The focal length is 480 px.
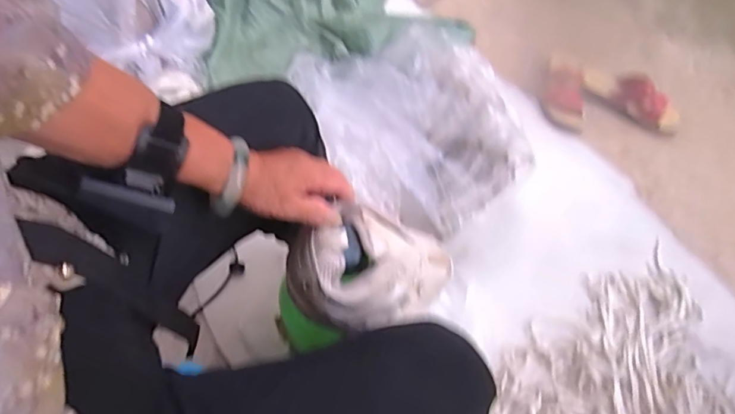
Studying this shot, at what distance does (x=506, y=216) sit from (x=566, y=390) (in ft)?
1.029

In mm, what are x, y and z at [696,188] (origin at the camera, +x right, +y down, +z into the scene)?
(666, -38, 964)

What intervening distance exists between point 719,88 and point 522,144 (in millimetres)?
717

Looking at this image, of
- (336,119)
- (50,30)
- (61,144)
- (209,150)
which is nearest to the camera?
(50,30)

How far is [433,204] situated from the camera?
79.4 centimetres

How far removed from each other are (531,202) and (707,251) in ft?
1.117

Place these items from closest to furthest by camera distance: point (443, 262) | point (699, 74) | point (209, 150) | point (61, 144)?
point (61, 144)
point (209, 150)
point (443, 262)
point (699, 74)

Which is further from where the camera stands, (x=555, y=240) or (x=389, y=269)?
(x=555, y=240)

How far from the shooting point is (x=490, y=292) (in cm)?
81.0

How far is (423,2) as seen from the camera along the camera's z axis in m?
1.254

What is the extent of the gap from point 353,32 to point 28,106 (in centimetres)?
86.7

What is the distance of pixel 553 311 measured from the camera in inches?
31.64

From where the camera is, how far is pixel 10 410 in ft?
0.607

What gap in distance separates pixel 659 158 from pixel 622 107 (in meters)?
0.140

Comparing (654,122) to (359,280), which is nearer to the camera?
(359,280)

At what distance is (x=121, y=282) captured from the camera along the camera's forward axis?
1.083ft

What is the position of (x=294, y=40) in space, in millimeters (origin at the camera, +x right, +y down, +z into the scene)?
(-174, -393, 1125)

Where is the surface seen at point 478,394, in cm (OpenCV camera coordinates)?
(8.7, 14.6, 37.1)

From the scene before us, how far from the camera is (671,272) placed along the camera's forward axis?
85.1 cm

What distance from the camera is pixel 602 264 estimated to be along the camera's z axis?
85.9 centimetres

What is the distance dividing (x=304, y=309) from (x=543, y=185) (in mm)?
616

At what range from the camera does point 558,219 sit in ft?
2.930

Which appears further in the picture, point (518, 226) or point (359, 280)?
point (518, 226)
